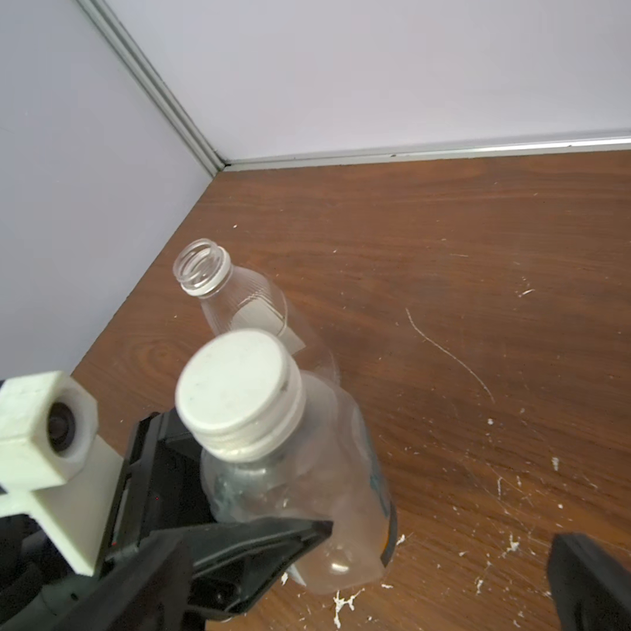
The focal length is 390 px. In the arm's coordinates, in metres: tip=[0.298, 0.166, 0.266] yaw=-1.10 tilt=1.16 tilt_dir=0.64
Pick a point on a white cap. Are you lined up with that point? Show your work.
White cap: pixel (241, 395)
Spot straight below the gripper: (480, 626)
Offset right in the image ≈ -0.037 m
Offset up in the image ≈ 0.044 m
Image right, in the arm's axes = (cos(yaw), sin(yaw)) = (cos(-1.10), sin(-1.10)) = (0.454, -0.891)
Image up, in the arm's axes = (-sin(yaw), cos(yaw)) = (0.891, 0.454)
Move = offset right × image right + offset up × image up = -0.037 × (0.454, -0.891) + 0.044 × (0.891, 0.454) = (0.022, 0.053) m
Goal = tip + move = (0.298, 0.166) + (0.022, 0.053) = (0.320, 0.219) m
Length of the move = √(0.022² + 0.053²) = 0.057 m
Lined up (within 0.02 m)? 0.057 ≥ 0.02, so no
